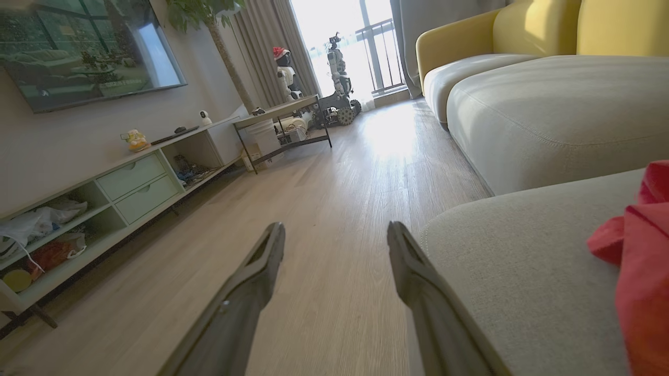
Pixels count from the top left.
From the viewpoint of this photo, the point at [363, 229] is 101 centimeters away.
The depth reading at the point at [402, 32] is 310 centimeters.
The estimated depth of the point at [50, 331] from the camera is 105 centimeters.
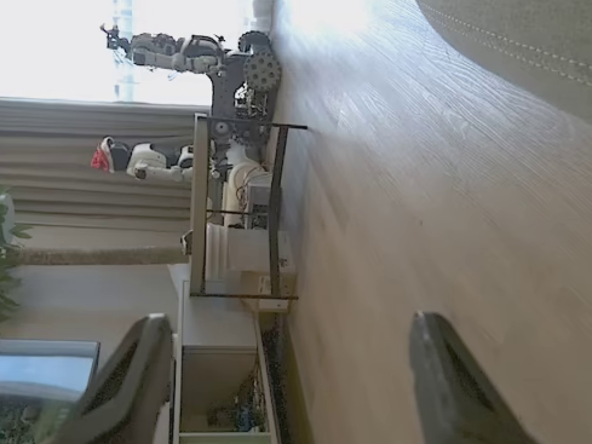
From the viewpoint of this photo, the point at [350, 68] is 185 centimeters away.
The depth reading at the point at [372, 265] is 157 centimeters.
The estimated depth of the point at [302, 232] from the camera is 256 centimeters.
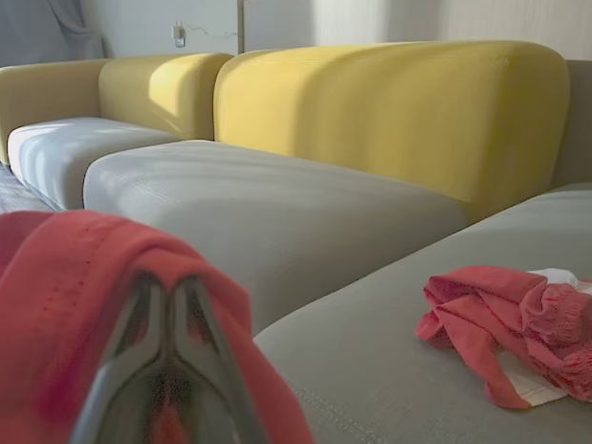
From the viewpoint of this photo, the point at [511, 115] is 119 centimeters away.
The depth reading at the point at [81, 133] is 198 centimeters.
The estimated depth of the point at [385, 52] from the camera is 140 centimeters.
